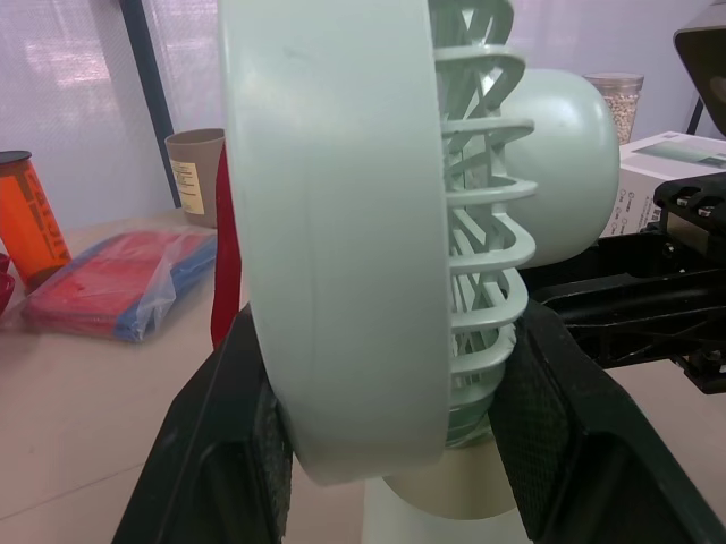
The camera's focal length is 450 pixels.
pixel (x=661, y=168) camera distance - 38.0 centimetres
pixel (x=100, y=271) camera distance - 37.9 centimetres
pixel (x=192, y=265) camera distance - 39.0 centimetres
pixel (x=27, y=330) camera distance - 36.2 centimetres
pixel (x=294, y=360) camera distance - 5.9 centimetres
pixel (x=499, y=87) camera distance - 6.9 centimetres
